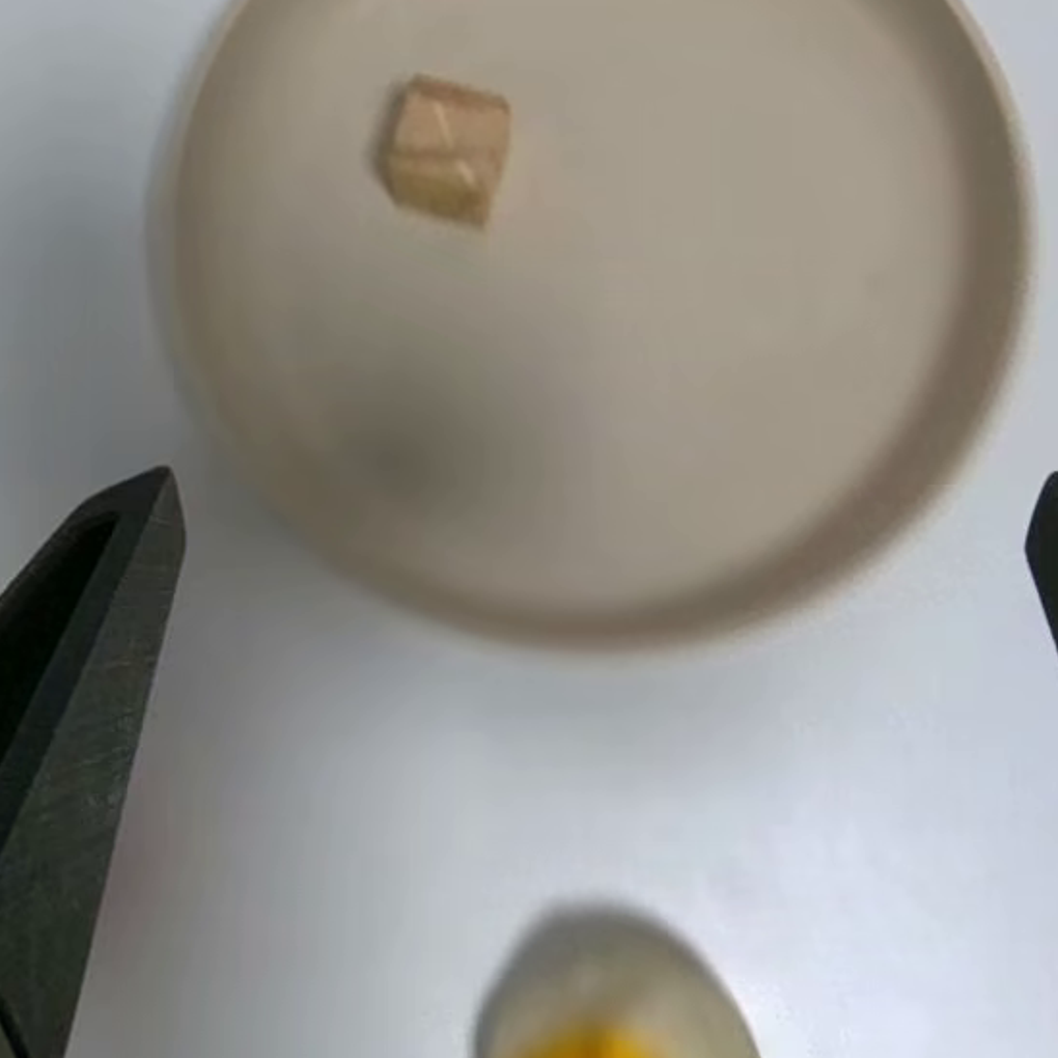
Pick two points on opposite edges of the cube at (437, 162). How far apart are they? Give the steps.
True span ≈ 3.4 cm
Edges: (424, 215), (458, 84)
Span in pixels = √((458 − 424)² + (215 − 84)²) = 135 px
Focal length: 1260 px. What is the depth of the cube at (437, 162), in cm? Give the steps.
Depth = focal length × true span / span in pixels = 1260 × 3.4 / 135 = 31.7 cm
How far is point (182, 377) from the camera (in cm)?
31.5
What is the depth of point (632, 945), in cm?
32.4
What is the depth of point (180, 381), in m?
0.315
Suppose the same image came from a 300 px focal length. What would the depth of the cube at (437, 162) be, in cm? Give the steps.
Depth = focal length × true span / span in pixels = 300 × 3.4 / 135 = 7.6 cm
